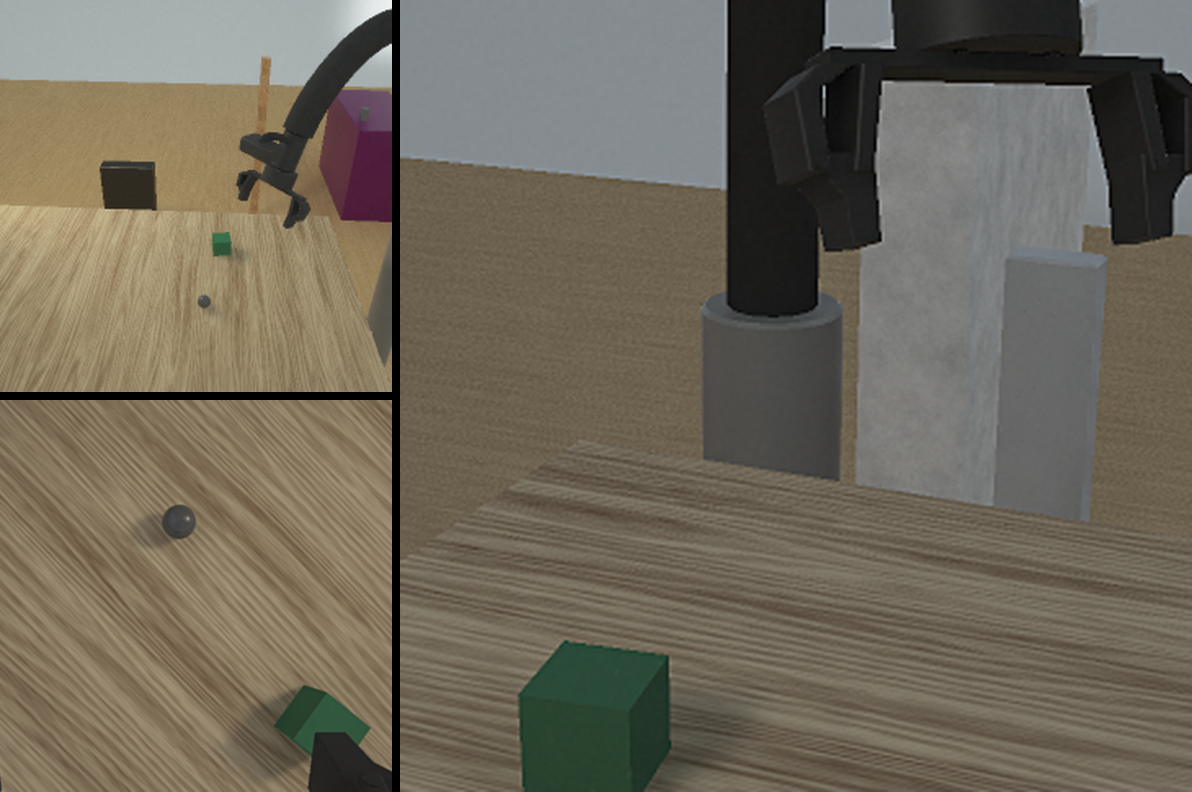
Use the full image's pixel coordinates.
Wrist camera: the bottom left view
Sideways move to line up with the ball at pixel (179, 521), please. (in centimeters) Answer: Something like 1.8 centimeters right.
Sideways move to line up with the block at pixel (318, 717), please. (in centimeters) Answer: Something like 11.3 centimeters right.
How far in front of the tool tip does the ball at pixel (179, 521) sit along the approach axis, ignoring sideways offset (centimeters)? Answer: That'd be 19.2 centimeters.
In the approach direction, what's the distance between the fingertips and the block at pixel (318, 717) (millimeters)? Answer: 137 millimeters or so.
